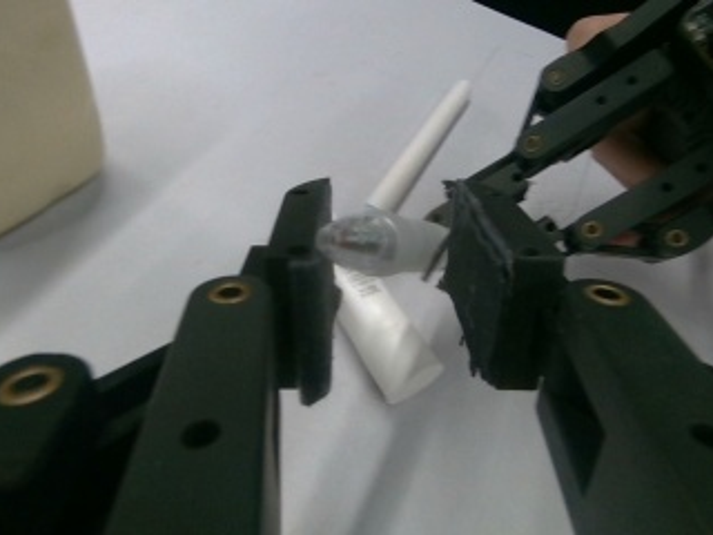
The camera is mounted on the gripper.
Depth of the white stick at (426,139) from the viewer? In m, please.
Estimated at 0.277 m.
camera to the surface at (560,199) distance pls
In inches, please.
I'd say 11.2 in.
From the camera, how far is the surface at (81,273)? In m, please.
0.194 m from the camera.
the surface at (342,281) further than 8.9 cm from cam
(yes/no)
Yes
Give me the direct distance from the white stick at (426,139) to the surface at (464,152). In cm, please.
It comes to 2.8 cm.
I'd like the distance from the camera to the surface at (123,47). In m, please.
Around 0.284 m.
